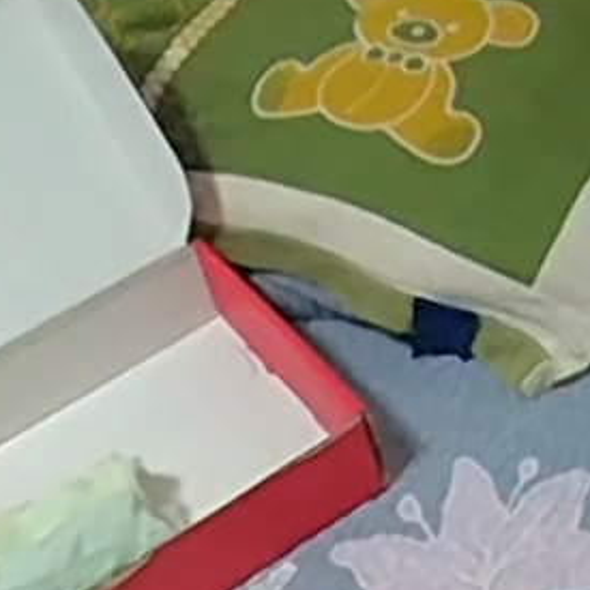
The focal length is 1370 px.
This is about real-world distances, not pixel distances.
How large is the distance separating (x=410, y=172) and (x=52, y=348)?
18.8cm

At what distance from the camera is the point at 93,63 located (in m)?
0.622

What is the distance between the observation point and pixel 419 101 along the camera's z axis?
60.9cm

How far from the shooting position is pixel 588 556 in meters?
0.524

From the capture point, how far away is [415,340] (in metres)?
0.622

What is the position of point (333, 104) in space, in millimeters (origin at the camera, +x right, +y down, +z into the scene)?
(18, -87, 621)

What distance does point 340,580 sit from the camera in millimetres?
542

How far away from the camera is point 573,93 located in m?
0.628

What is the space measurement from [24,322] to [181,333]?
74 millimetres

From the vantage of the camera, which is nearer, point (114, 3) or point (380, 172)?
point (380, 172)

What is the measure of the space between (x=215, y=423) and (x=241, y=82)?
6.43 inches

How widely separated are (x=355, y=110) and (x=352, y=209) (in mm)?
46

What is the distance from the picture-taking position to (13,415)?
25.27 inches

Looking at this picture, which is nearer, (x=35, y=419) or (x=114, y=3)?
(x=35, y=419)

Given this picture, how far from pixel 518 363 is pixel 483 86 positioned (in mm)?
126

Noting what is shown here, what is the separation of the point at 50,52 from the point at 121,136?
49 millimetres

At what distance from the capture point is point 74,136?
63.7 centimetres

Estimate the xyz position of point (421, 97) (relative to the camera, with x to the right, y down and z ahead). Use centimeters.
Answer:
(5.7, -8.8, 61.0)

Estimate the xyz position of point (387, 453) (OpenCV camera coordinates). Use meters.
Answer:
(0.040, 0.069, 0.590)

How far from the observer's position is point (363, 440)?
549mm
